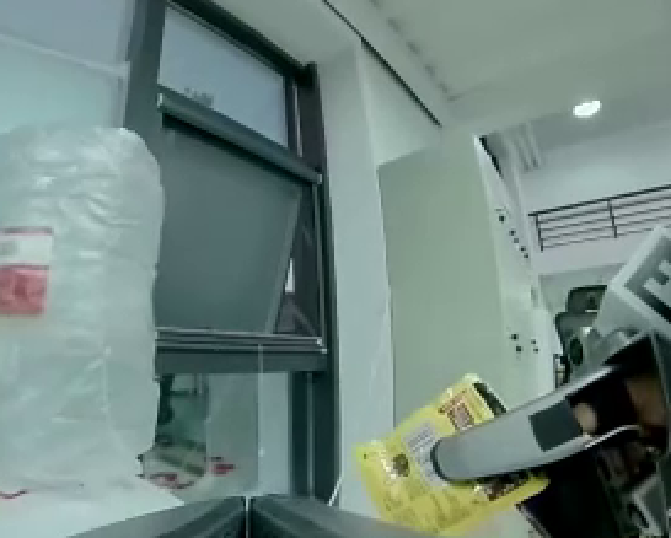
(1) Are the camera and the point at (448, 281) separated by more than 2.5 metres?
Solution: Nope
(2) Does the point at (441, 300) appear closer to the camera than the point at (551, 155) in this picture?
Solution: Yep
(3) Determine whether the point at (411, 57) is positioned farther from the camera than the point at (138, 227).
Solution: Yep
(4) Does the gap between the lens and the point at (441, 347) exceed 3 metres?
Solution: Nope
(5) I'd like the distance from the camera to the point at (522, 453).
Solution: 0.18 metres
